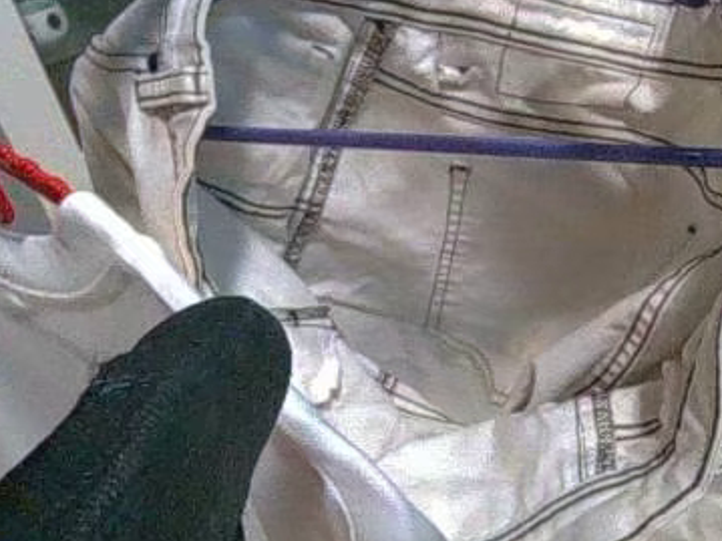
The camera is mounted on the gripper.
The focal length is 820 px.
What's the camera depth reading for the spot at (103,521) (metres)?

0.065

is the spot at (537,27) behind the spot at (668,477) depth-wise
(Y/N)

Y

Could you estimate how far the spot at (544,405) is from the camera (metres)?

0.333

